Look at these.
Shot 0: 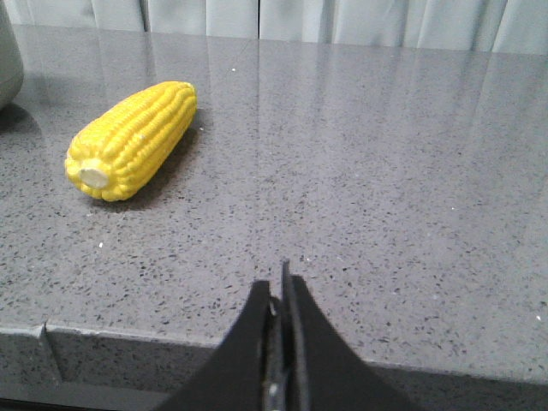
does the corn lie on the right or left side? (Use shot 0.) left
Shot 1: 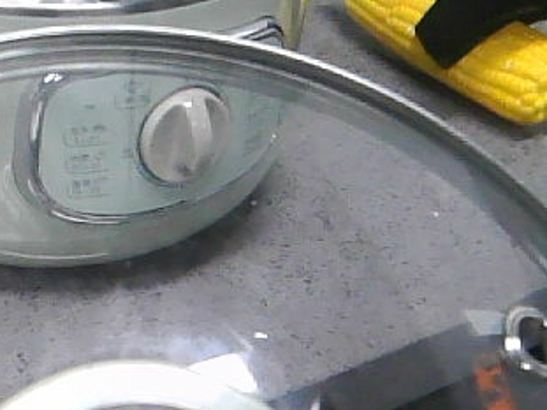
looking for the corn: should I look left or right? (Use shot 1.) right
